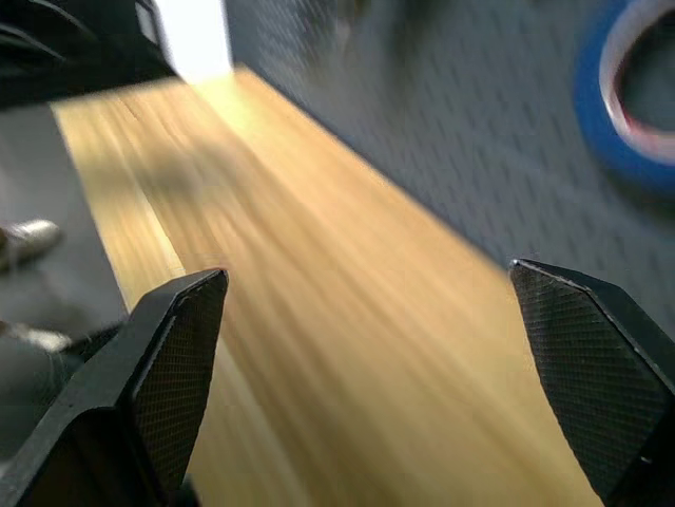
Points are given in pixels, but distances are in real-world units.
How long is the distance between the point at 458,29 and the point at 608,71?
5.22 inches

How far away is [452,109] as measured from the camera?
36.7cm

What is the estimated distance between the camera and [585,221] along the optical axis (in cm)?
30.3

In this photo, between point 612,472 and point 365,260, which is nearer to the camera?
point 612,472

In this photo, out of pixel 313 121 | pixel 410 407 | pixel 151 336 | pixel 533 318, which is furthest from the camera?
pixel 313 121

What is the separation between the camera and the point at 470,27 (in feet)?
1.04

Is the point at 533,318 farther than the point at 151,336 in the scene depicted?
Yes

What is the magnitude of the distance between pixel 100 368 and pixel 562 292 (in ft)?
0.27

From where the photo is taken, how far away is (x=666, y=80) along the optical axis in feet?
0.73

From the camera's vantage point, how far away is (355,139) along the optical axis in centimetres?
52.2

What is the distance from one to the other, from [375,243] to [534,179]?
149 millimetres

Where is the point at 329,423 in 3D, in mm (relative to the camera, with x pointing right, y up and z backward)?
(-2, -113, -274)

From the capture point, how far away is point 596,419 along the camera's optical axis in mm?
71

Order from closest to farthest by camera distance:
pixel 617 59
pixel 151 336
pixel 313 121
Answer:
pixel 151 336
pixel 617 59
pixel 313 121

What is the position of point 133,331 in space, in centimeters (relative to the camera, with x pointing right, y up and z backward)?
(-3.3, -1.3, -6.9)

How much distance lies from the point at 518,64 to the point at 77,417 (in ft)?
1.09

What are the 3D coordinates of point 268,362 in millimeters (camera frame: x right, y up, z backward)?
(-47, -82, -308)

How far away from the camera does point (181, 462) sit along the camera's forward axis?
7.3cm

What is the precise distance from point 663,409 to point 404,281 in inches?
12.30

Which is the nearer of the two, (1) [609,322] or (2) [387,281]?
(1) [609,322]

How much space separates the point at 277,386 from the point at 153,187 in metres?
0.28

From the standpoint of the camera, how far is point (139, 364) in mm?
63

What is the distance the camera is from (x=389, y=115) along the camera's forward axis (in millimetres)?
448
